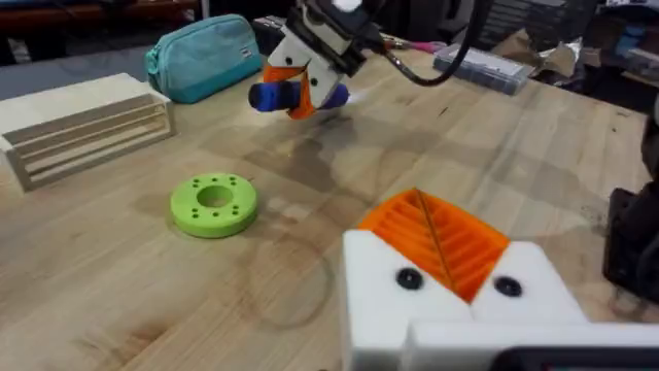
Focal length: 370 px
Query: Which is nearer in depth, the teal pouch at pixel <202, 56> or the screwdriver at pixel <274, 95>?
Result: the screwdriver
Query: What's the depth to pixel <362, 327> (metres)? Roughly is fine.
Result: 0.10 metres
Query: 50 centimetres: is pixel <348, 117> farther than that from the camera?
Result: yep
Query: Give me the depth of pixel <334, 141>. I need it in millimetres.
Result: 551 millimetres
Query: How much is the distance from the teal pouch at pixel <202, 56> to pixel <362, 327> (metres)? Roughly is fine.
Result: 0.59 metres
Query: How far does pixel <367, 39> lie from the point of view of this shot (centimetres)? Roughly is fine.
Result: 43 centimetres
